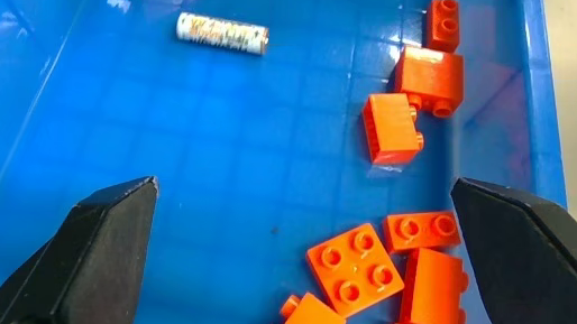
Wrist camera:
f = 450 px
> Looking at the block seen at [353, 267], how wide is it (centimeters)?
2.9 centimeters
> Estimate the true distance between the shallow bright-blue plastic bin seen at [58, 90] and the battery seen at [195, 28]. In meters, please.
0.073 meters
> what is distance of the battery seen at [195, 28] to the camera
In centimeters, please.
22.0 centimeters
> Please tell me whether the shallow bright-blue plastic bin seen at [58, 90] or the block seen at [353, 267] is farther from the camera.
The shallow bright-blue plastic bin
